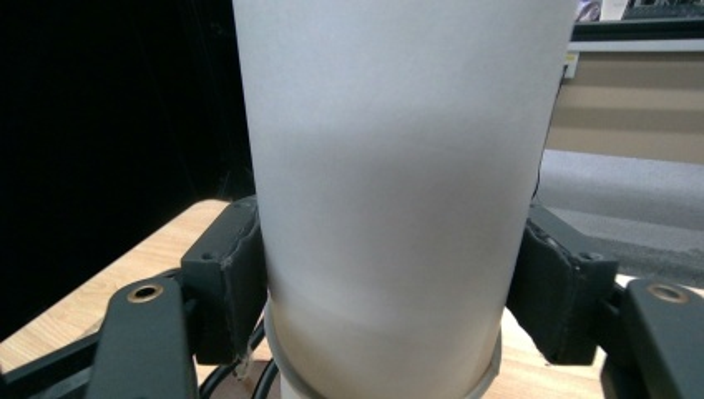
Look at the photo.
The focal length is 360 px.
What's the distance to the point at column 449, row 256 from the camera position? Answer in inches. Approx. 2.3 in.
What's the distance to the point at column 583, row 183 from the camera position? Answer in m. Approx. 1.726 m.
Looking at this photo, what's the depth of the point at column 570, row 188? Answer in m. Approx. 1.698 m.
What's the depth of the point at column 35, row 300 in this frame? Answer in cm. Approx. 98.6 cm.
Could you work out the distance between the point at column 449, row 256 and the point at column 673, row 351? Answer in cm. Approx. 3.2 cm.
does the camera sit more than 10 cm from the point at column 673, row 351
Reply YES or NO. NO.
